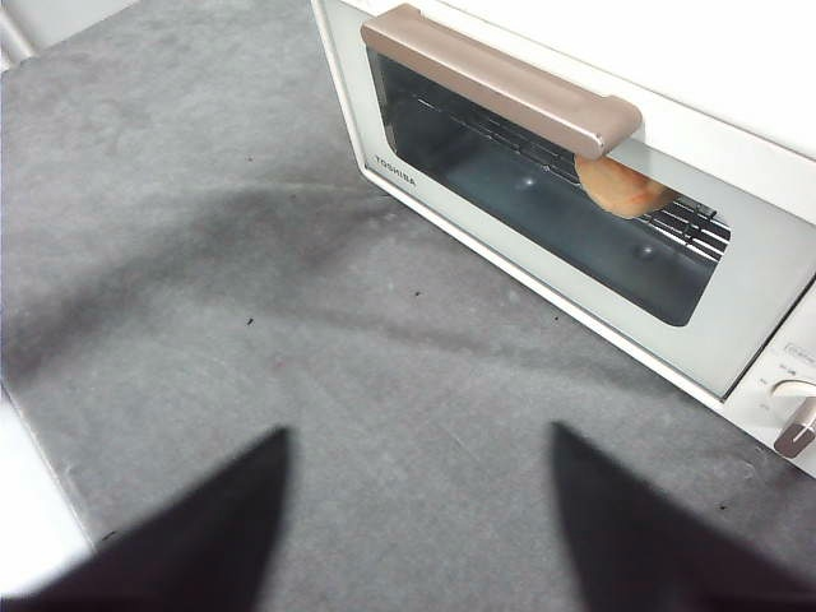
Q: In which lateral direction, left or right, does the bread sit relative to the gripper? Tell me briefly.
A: Pretty sure it's right.
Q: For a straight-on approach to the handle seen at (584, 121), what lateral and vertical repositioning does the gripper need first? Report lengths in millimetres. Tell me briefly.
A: 62 millimetres right and 58 millimetres up in the gripper frame.
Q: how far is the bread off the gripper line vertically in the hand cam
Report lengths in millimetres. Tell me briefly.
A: Moving 19 millimetres up aligns it.
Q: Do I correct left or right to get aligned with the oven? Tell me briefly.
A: Right.
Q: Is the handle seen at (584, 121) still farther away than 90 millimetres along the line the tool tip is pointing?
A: yes
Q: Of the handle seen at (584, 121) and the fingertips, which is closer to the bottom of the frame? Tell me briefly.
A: The fingertips are nearer the bottom of the frame than the handle seen at (584, 121).
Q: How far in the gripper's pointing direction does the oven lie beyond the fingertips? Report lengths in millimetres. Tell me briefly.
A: 172 millimetres along the approach axis.
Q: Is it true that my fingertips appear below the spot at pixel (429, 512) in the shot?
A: No.
